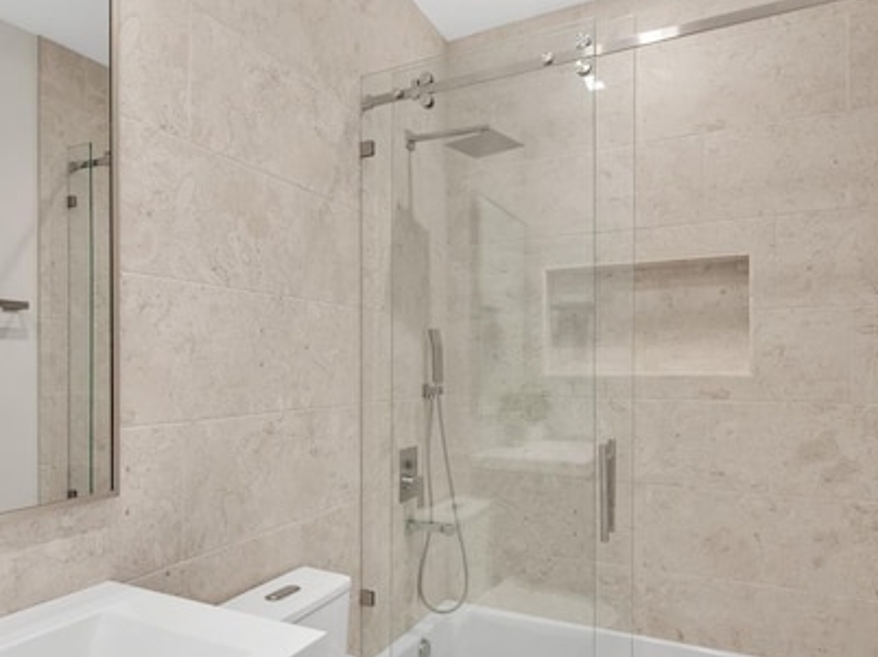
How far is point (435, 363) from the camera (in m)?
2.076
